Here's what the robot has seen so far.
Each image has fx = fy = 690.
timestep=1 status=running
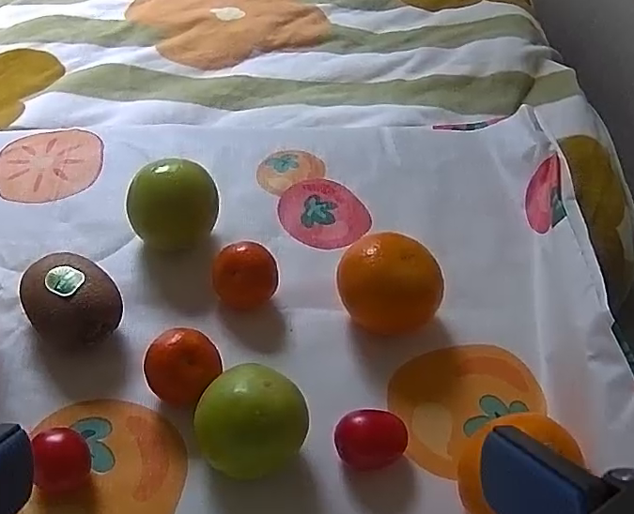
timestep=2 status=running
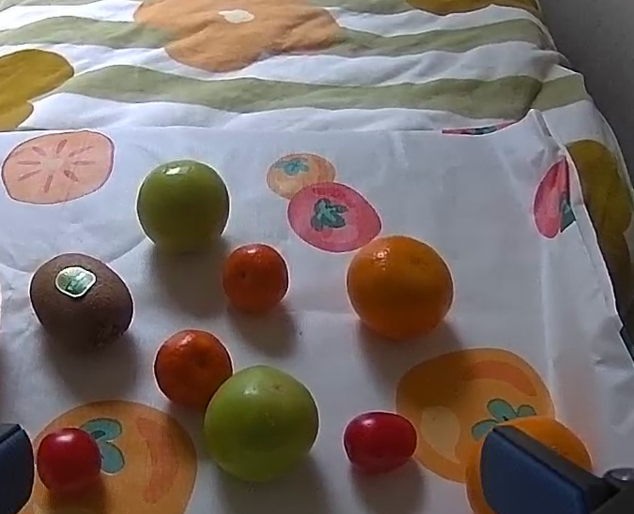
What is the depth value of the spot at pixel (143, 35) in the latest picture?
90.6 cm
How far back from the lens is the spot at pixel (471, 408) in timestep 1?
35.9 cm
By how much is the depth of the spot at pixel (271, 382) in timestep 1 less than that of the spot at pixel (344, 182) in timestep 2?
15.9 cm
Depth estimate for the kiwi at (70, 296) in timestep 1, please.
33.9 cm
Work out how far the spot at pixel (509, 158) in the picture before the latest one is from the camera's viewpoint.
49.1 cm
